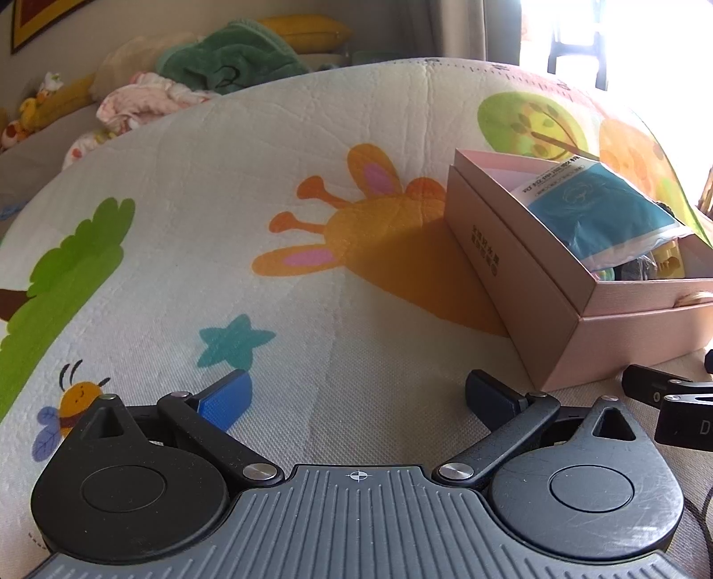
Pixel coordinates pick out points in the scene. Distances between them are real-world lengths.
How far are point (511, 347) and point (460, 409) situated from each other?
5.4cm

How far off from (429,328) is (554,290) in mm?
75

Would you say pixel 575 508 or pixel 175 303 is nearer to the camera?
pixel 575 508

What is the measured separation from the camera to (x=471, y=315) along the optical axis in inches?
7.69

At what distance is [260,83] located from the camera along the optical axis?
2.248 ft

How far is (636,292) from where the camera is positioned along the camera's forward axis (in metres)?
0.11

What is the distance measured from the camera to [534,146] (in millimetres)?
323

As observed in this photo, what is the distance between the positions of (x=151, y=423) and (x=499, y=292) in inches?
7.48

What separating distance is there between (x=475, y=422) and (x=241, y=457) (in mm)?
110

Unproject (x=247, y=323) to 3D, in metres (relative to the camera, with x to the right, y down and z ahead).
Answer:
(-0.065, 0.017, 0.191)

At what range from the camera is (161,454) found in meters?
0.06

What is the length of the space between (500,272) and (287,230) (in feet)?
0.58

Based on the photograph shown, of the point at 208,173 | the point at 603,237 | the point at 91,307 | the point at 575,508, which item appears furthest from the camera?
the point at 208,173

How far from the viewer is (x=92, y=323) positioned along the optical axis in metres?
0.18

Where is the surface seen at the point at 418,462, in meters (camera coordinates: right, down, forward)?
(0.025, 0.069, 0.123)

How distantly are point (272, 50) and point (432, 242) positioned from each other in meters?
0.78

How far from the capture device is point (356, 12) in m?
0.74

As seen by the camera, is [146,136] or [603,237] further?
[146,136]

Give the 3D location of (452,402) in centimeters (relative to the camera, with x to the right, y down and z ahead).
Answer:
(4.5, 5.2, 14.8)

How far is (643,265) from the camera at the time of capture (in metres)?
0.16

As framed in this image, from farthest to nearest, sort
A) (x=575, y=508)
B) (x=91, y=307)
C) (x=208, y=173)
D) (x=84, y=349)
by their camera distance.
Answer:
1. (x=208, y=173)
2. (x=91, y=307)
3. (x=84, y=349)
4. (x=575, y=508)

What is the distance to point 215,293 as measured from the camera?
21.4 centimetres

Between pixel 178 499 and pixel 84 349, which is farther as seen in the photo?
pixel 84 349
